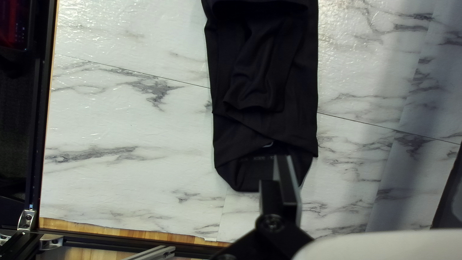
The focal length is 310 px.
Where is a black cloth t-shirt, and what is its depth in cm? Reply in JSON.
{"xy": [260, 31], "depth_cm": 47.8}
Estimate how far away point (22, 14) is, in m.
0.449
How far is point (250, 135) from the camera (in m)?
0.531
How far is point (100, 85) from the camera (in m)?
0.497
